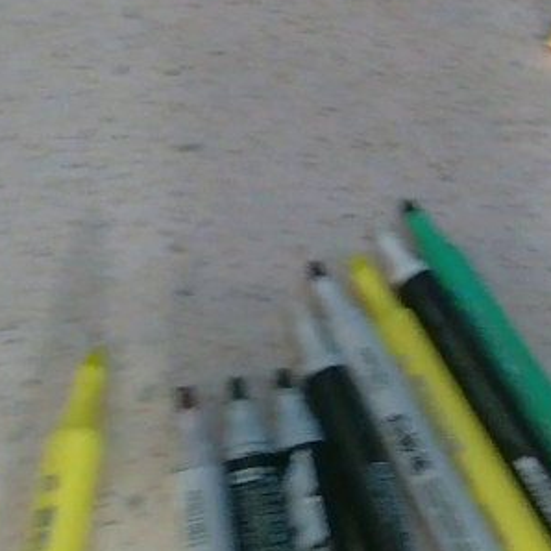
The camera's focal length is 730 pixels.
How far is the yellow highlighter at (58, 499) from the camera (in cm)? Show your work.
Physical span ≈ 1.5 cm
Endpoints: (35, 495), (92, 507)
Span in pixels = √((92 − 35)² + (507 − 495)²) = 58 px
Distance = focal length × physical span ÷ span in pixels = 730 × 1.5 ÷ 58 = 18.9 cm
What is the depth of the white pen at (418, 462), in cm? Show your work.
Physical span ≈ 1.4 cm
Endpoints: (400, 473), (442, 449)
Span in pixels = √((442 − 400)² + (473 − 449)²) = 48 px
Distance = focal length × physical span ÷ span in pixels = 730 × 1.4 ÷ 48 = 21.3 cm
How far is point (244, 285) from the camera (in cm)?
24.8
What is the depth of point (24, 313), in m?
0.228
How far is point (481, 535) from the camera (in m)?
0.203
